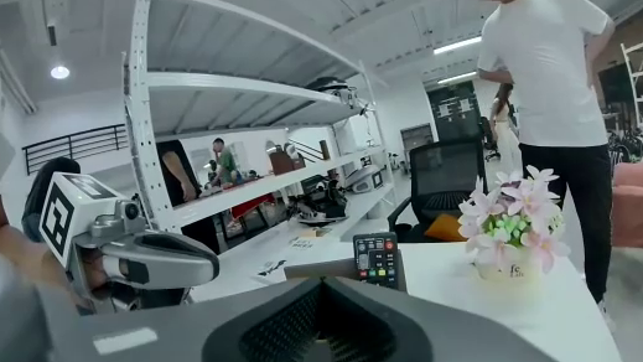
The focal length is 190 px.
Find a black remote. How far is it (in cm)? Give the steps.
Position in the image: (373, 251)
Edge pixels: (356, 261), (397, 260)
Apparent size = sqrt((397 - 356)^2 + (261 - 260)^2) = 41 px
True size ≈ 4.6 cm
Distance = focal length * true size / apparent size = 190 * 4.6 / 41 = 21.3 cm
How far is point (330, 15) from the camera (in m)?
2.009
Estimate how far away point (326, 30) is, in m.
2.350
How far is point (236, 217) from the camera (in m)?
2.063
